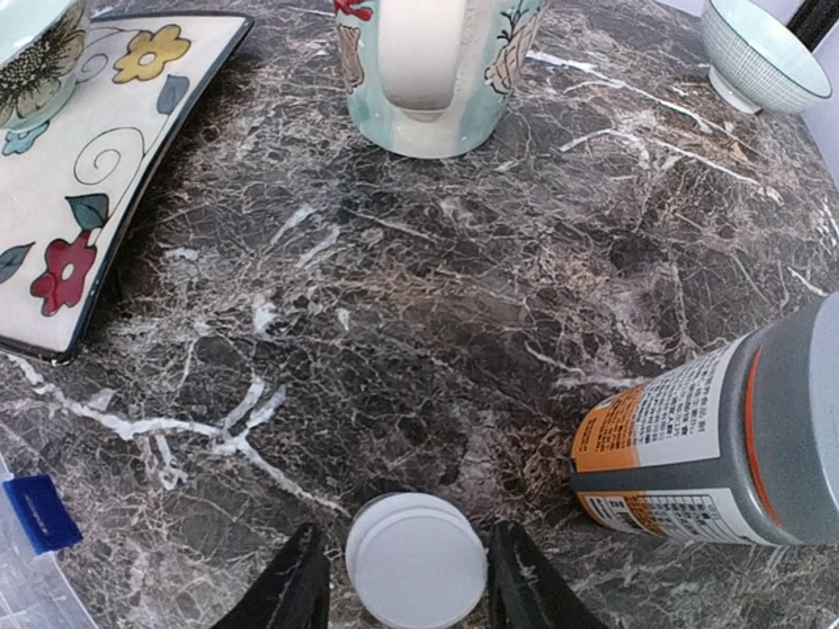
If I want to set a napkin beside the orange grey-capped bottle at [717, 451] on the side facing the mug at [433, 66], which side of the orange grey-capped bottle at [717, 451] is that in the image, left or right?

Left.

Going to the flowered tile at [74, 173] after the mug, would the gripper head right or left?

Left.

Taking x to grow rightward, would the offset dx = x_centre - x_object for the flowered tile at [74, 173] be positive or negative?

Positive.

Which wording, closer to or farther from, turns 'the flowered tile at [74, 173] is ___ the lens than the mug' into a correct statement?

Farther from.

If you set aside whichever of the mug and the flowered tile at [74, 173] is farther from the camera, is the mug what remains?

Yes.

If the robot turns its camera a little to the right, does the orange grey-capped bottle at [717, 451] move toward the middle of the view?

Yes.

